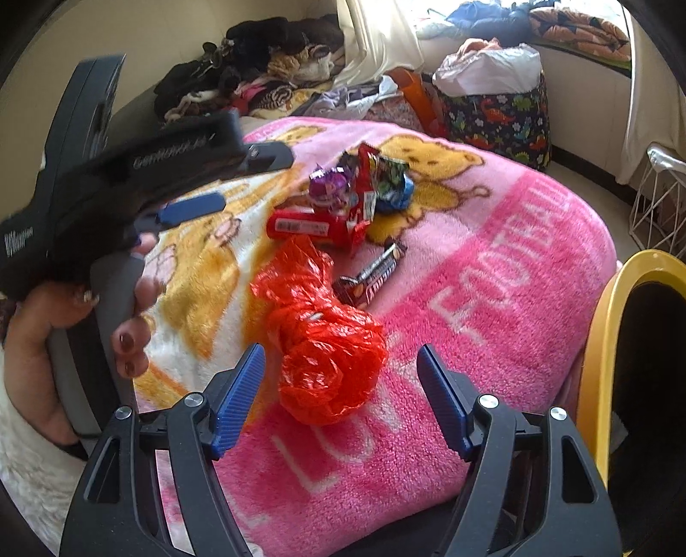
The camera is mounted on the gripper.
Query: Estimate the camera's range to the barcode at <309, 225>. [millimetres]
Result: approx. 240 millimetres
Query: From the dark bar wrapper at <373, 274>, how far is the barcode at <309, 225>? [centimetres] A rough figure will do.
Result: approx. 8 centimetres
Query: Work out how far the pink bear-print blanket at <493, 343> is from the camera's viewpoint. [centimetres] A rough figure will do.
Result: approx. 16 centimetres
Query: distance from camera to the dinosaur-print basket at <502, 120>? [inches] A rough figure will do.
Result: approx. 29 inches
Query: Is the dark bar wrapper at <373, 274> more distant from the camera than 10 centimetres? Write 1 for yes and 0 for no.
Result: 1
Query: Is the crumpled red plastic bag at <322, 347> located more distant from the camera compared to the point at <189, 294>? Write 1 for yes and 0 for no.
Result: 0
